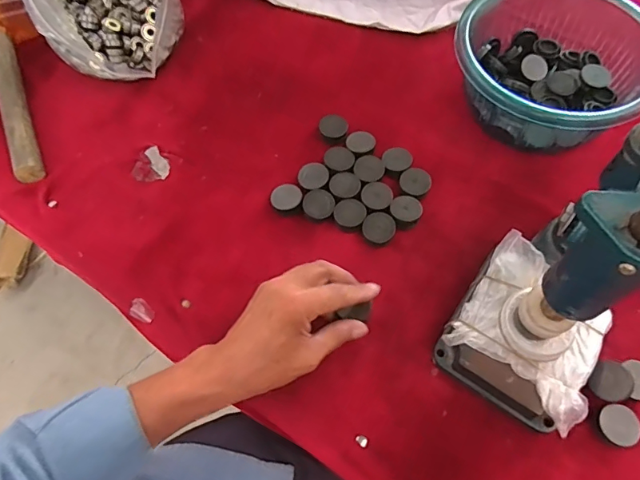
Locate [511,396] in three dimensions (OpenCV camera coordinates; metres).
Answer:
(0.158, 0.128, 0.374)

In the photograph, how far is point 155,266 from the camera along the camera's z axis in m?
0.468

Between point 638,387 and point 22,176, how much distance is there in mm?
637

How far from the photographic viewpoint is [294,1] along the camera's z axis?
24.90 inches

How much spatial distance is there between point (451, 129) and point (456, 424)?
0.324 meters

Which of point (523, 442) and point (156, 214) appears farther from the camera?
point (156, 214)

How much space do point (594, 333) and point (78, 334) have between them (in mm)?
1191

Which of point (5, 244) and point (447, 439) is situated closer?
point (447, 439)

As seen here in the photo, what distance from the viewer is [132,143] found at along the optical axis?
541 millimetres

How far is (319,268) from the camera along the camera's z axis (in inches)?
15.71

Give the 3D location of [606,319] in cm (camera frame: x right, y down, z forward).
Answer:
(25.0, 7.0, 39.5)

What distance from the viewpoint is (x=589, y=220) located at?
0.805ft

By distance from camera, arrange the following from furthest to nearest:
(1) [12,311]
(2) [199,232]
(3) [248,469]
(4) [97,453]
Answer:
(1) [12,311] → (2) [199,232] → (3) [248,469] → (4) [97,453]

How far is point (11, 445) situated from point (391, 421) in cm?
28.8

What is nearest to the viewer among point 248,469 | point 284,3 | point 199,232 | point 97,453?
point 97,453

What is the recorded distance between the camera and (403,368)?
1.368 feet

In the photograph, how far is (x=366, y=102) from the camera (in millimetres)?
566

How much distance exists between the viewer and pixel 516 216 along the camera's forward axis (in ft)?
1.557

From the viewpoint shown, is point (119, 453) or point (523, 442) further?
point (523, 442)

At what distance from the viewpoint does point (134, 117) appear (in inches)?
21.94

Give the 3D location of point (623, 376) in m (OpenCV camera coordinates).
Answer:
(0.258, 0.116, 0.384)

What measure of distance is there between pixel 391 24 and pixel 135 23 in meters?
0.330

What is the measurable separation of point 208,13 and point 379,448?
57.9cm
